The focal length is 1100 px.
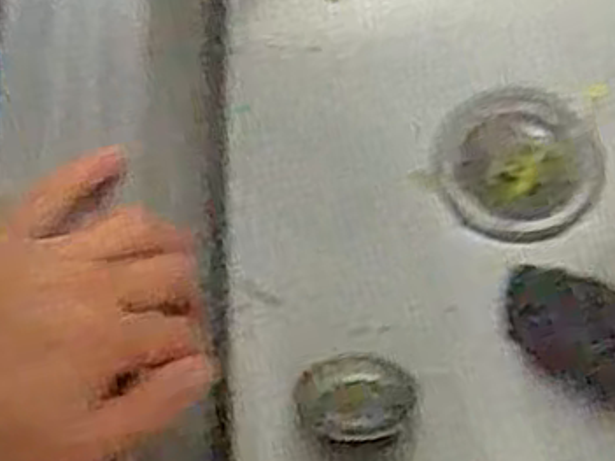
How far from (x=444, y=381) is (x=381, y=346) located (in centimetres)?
4.6

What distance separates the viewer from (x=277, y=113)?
2.518 feet

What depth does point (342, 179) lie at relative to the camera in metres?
0.757

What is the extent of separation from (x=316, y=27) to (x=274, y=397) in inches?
10.70

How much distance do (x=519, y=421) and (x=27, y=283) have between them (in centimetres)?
34.3

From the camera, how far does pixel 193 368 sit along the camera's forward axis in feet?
1.484

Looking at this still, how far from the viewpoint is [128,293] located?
1.487 ft

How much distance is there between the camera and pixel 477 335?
0.705 m

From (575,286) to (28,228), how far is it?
373 mm

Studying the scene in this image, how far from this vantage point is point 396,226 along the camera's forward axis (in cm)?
74.5

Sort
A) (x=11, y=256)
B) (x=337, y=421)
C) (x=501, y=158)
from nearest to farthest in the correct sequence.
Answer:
(x=11, y=256)
(x=337, y=421)
(x=501, y=158)

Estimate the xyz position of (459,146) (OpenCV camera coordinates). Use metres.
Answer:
(0.106, -0.059, 0.764)

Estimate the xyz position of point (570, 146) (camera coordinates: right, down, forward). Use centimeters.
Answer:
(18.3, -5.8, 75.3)

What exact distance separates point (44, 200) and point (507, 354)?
1.111ft

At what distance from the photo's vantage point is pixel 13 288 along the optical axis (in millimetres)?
441

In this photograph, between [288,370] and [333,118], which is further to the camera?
[333,118]

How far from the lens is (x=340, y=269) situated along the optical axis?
725 mm

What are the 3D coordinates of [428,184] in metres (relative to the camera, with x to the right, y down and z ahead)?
(0.083, -0.031, 0.757)

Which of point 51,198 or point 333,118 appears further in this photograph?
point 333,118

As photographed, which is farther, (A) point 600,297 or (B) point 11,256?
(A) point 600,297

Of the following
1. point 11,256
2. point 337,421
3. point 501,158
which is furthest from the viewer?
point 501,158

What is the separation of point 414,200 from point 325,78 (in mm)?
111

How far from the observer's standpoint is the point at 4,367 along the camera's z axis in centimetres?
42.3
